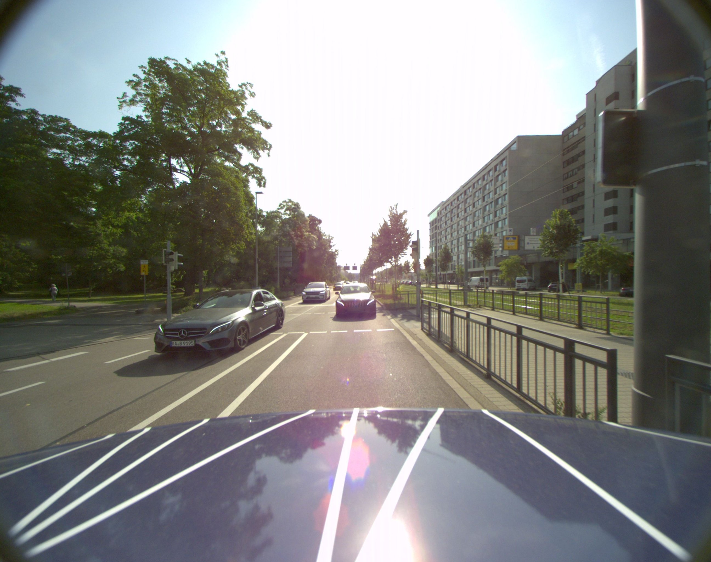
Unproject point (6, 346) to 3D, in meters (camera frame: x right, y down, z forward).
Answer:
(-10.44, 1.88, 7.44)

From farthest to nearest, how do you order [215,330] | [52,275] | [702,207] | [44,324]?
[52,275], [44,324], [215,330], [702,207]

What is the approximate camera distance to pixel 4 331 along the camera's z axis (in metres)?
9.75

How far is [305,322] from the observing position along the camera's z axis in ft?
34.4

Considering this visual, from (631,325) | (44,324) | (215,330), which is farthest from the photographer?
(44,324)

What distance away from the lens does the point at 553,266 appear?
56239mm

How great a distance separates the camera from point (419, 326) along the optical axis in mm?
8703

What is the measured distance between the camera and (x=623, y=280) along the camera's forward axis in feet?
130

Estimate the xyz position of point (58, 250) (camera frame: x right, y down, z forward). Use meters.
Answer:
(-36.89, -4.12, 30.84)

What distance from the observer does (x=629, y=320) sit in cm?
933

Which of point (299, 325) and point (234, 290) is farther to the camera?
point (234, 290)

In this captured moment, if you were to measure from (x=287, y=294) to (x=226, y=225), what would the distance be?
10.1m

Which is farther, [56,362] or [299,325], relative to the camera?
[299,325]

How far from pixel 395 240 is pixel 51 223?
1925cm

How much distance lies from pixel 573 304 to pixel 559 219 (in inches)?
616

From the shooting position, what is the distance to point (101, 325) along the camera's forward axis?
429 inches

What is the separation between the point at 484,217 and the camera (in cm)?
6788

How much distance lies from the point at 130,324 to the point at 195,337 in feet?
28.7

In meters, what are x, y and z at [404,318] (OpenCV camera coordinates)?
(2.01, 1.47, 10.54)

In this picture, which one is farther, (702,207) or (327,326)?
(327,326)

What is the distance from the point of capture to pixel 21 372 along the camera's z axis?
5.31 metres

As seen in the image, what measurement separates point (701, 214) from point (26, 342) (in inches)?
571

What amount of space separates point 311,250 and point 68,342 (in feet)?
107
